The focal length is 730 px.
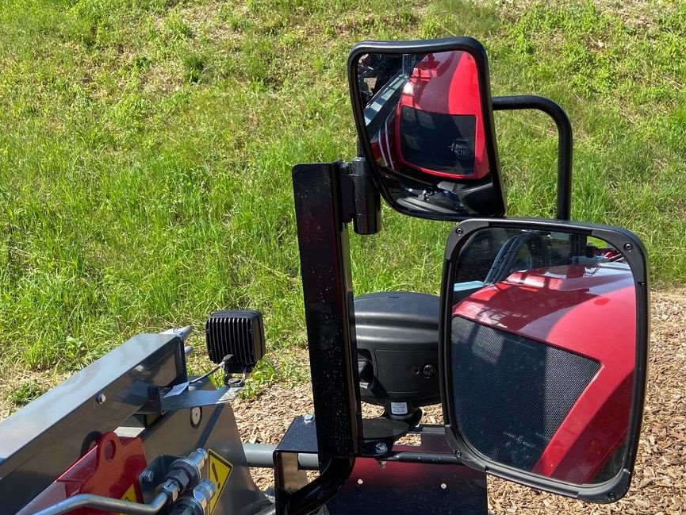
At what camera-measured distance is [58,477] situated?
3.99 feet

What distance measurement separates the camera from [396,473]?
146 centimetres

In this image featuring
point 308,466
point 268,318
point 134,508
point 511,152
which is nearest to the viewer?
point 134,508

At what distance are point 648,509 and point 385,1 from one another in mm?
8719

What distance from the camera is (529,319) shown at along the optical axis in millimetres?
1171

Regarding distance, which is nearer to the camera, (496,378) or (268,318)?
(496,378)

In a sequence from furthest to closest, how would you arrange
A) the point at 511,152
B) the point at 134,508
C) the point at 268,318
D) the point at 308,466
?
the point at 511,152, the point at 268,318, the point at 308,466, the point at 134,508

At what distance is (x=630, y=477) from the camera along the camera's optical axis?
108cm

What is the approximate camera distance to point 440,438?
1.45 metres

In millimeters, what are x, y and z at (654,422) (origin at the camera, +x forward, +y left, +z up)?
(3744, -1620, -857)

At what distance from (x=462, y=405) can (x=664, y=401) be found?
3.15 meters

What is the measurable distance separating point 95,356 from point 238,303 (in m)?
1.11

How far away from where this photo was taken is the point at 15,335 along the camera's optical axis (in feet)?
17.5

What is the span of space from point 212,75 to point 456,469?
8.33 m

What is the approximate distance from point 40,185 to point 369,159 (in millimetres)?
6506

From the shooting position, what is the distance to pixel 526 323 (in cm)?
117

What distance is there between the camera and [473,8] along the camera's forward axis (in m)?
10.4

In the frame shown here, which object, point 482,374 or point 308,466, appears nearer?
point 482,374

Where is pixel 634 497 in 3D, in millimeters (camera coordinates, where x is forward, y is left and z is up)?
(3180, -1291, -1059)

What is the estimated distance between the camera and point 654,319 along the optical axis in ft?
17.0

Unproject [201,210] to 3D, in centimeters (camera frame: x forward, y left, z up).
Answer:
(666, 128, 42)

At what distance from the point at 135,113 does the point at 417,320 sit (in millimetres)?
7704
